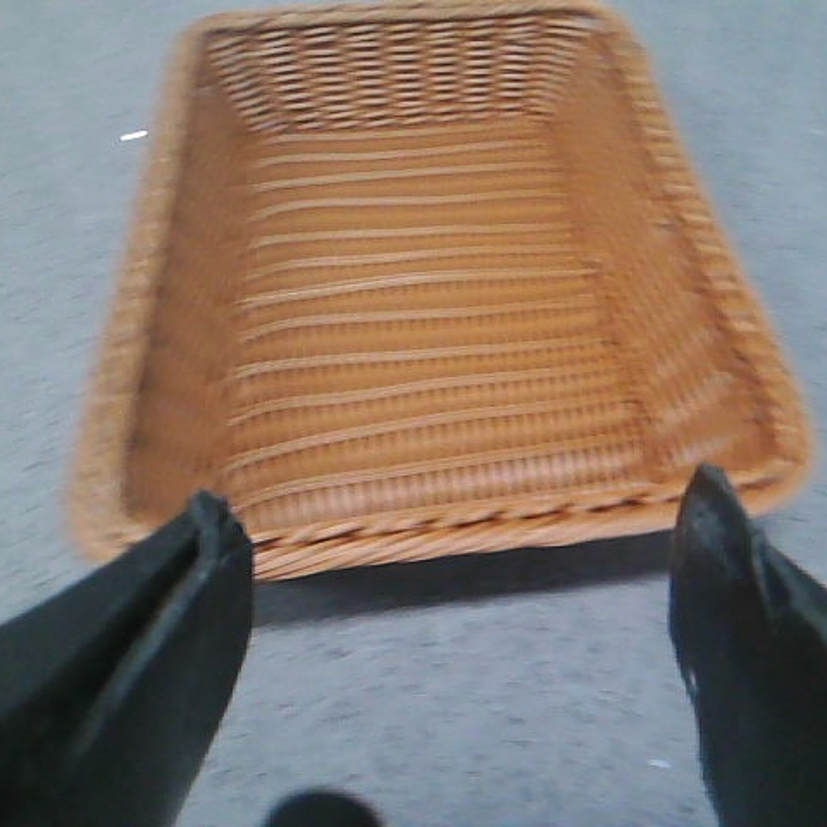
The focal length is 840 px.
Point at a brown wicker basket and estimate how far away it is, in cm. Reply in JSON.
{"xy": [436, 310], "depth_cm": 38.9}
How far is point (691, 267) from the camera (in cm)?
35.1
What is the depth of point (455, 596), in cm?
31.3
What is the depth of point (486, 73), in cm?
49.0
